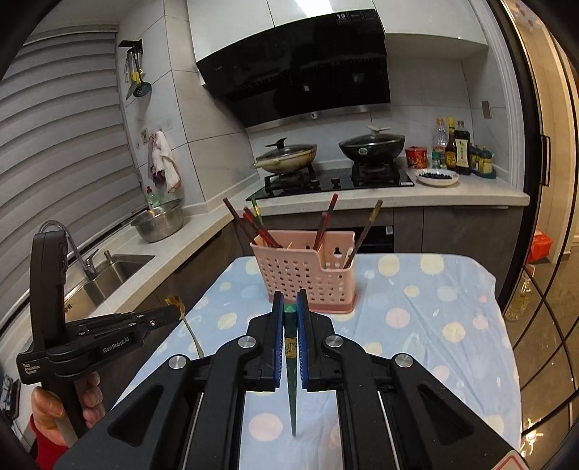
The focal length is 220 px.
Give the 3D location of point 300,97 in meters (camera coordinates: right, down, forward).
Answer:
(0.050, -0.788, 1.033)

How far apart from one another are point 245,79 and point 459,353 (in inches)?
49.11

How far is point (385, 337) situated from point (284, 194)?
0.773 meters

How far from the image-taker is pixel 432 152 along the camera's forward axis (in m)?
0.939

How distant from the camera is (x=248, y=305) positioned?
18.91 inches

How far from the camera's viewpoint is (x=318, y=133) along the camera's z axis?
48.23 inches

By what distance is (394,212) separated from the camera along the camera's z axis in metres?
0.761

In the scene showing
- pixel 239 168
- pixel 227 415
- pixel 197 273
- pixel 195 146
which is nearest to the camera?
pixel 227 415

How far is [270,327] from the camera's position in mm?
90

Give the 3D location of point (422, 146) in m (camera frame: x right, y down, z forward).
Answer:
(0.762, -0.560, 1.052)

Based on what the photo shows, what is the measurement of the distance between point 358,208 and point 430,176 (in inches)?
14.25

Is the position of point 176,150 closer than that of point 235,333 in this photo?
No

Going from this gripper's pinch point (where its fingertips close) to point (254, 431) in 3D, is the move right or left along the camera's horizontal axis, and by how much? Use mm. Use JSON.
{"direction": "left", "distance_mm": 53}

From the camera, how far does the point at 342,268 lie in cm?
38.3

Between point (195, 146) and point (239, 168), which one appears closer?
point (195, 146)

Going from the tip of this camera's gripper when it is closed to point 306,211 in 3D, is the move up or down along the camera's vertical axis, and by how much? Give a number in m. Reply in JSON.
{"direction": "up", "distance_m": 0.158}

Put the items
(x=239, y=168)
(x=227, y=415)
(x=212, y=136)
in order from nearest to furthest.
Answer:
(x=227, y=415)
(x=212, y=136)
(x=239, y=168)

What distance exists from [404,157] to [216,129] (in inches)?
41.76

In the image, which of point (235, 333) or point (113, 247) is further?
point (113, 247)

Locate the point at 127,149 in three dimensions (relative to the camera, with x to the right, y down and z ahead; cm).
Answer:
(-94.8, -54.2, 95.8)

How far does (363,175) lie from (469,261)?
65.9cm

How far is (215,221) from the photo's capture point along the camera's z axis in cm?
89.0

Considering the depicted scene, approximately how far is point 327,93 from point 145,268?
3.809 ft

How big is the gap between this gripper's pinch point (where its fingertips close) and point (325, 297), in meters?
0.288

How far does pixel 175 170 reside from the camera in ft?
3.049

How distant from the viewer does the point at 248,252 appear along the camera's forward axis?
107.3cm

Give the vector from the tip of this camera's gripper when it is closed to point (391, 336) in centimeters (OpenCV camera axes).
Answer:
(17.0, 12.2, 20.2)
